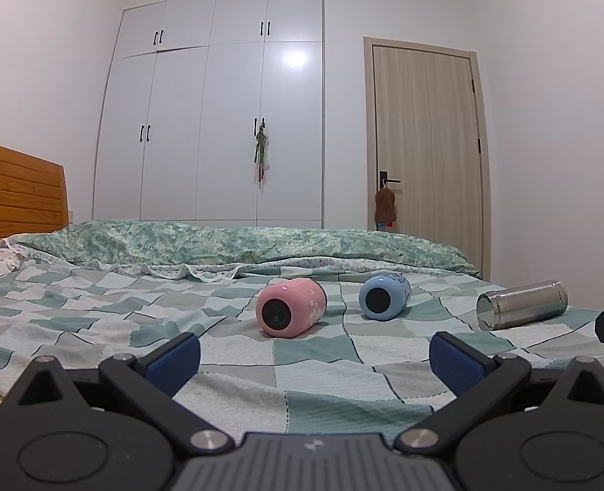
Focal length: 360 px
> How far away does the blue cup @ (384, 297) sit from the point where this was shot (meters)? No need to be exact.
0.6 meters
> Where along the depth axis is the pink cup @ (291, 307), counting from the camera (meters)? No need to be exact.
0.5 meters
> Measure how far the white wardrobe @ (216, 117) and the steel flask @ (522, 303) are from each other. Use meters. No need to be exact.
2.4 meters
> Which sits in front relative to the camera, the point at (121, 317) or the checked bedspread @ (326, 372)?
the checked bedspread @ (326, 372)
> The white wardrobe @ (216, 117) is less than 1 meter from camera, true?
no
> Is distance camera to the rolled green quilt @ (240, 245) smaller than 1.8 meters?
yes
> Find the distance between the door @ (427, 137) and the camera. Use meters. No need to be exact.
2.4 meters
